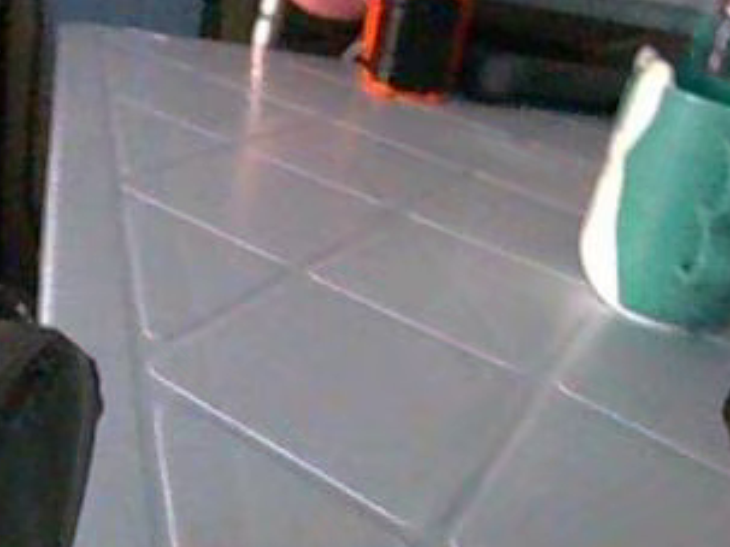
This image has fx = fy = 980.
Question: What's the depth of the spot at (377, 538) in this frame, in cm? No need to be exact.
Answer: Estimated at 24 cm.

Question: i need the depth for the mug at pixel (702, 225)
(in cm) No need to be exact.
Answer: Looks like 38 cm.

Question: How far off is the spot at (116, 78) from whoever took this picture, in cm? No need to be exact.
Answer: It's 62 cm away.

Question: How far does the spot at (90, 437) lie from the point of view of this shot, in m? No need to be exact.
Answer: It's roughly 0.10 m from the lens.

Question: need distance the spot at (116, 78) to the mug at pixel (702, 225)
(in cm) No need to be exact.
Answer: It comes to 38 cm.

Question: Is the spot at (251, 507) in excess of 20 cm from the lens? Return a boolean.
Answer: true

